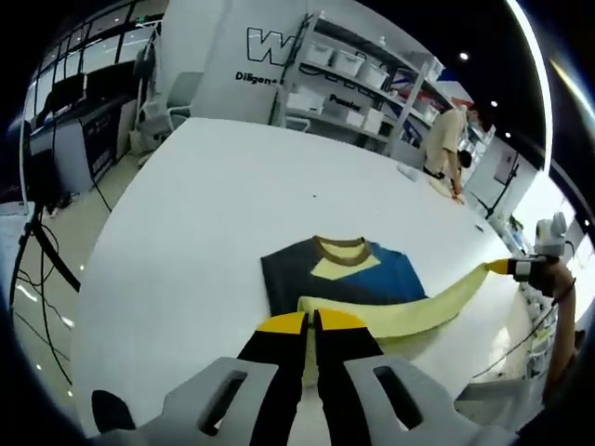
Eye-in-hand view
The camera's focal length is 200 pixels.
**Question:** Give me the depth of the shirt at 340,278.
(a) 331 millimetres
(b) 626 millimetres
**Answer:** a

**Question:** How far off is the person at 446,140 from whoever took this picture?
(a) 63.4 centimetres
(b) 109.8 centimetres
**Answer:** b

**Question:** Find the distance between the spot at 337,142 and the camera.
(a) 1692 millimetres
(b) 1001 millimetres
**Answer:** b

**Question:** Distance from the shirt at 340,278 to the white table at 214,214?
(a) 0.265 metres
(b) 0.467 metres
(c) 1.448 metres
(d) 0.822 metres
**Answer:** a

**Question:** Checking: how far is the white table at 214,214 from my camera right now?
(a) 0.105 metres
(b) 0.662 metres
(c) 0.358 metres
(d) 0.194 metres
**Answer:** c

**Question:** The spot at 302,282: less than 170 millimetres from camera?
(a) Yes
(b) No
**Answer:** b

